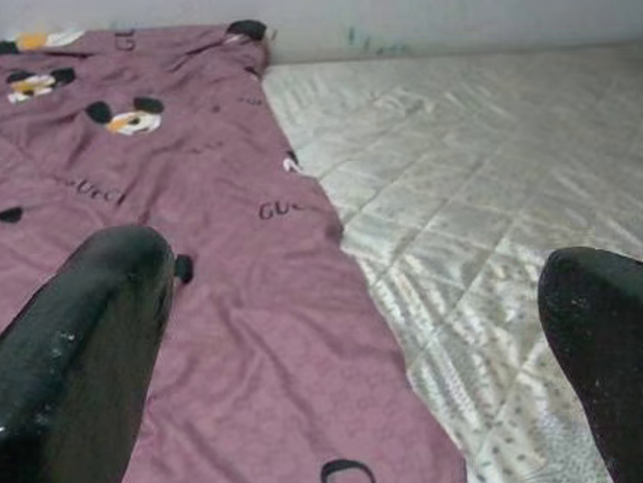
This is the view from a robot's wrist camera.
**How far off is the spot at (603, 402) from whoever took this picture (centimeters)?**
8.4 centimetres

**How far off is the spot at (238, 95) from whoever took this picture (centimeters)?**
106.6 centimetres

**How far off is the spot at (341, 430) from whoever took this picture (centimeters)?**
47.8 centimetres

**How far off is the spot at (302, 418) from whoever took this picture (centimeters)?**
48.8 centimetres

**How far off is the spot at (285, 189) from whoever took this picture (centimeters)?**
78.6 centimetres

**How far off is the spot at (338, 295) from whoever took this picture (centimeters)?**
62.0 centimetres

